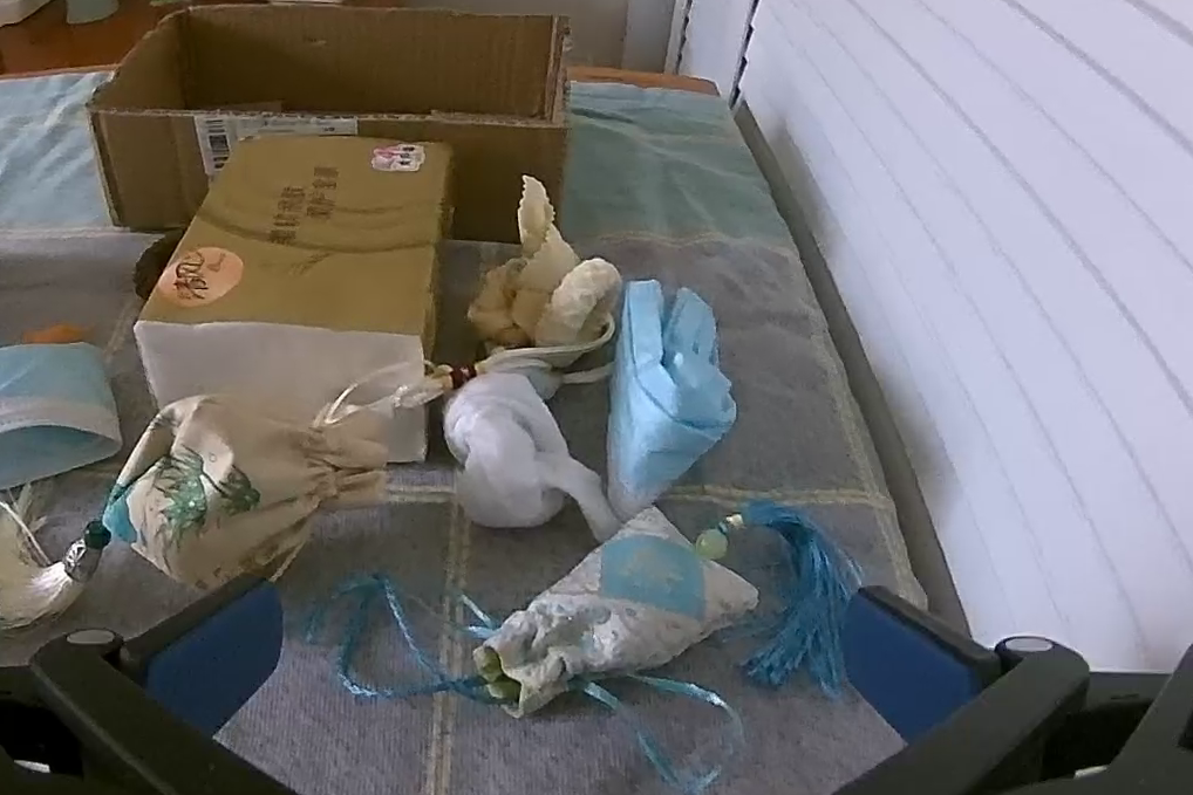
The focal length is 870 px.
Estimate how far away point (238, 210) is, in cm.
30.0
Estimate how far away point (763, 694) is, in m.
0.240
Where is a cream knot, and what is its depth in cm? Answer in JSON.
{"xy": [547, 292], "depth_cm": 32.5}
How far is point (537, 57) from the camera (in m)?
0.468
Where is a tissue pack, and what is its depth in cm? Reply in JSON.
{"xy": [307, 273], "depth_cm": 27.4}
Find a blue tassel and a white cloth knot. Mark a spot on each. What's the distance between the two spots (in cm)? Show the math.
Blue tassel: at (800, 580), depth ~ 26.9 cm
White cloth knot: at (513, 456), depth ~ 26.0 cm
Offset in the image plane ~ 10.0 cm
Depth offset = 26.9 - 26.0 = 0.9 cm
Distance = sqrt(offset in the image plane**2 + depth offset**2) = sqrt(10.0**2 + 0.9**2) = 10.0 cm
